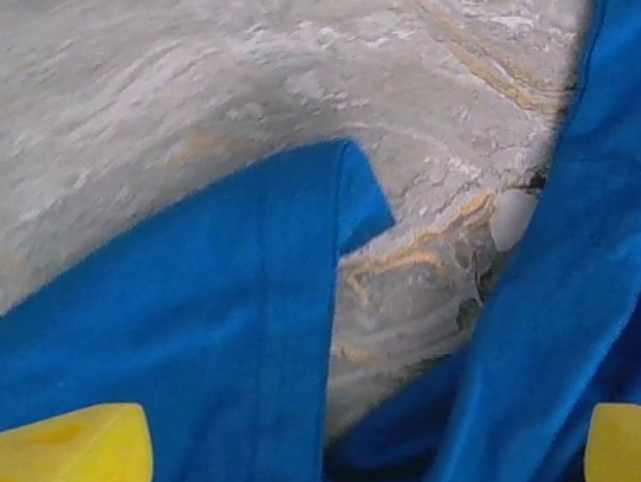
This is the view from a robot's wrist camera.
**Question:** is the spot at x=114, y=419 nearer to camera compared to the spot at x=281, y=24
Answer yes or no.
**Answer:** Yes

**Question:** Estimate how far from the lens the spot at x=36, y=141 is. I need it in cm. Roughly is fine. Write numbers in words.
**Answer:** Nineteen centimetres

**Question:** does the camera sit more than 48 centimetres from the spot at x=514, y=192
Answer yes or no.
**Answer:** No

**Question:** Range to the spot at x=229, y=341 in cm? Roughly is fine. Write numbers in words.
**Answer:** Nineteen centimetres

